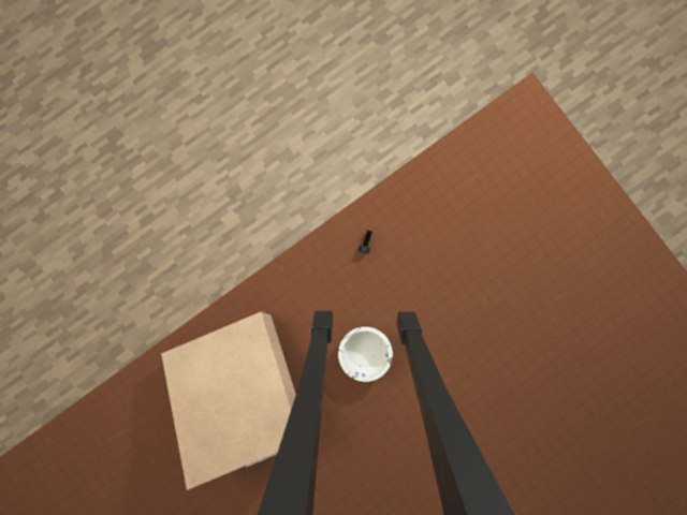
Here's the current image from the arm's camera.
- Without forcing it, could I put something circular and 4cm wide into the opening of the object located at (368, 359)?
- yep
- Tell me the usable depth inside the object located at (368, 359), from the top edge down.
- 2cm
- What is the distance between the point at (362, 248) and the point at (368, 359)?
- 14cm
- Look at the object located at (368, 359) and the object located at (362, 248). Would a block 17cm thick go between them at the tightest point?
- nope
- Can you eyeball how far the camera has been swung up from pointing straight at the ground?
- 2°
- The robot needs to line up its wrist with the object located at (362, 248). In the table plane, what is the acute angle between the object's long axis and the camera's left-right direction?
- 73°
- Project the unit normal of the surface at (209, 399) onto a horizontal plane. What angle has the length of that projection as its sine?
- 17°
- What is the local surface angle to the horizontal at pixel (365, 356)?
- 0°
